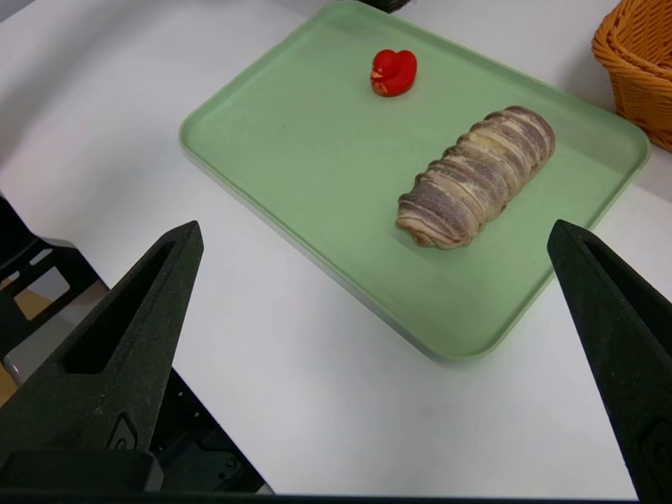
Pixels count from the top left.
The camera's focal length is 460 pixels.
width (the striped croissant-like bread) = 2.6 inches.
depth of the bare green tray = 17.5 inches.
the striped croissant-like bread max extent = 5.8 inches.
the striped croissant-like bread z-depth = 13.7 inches.
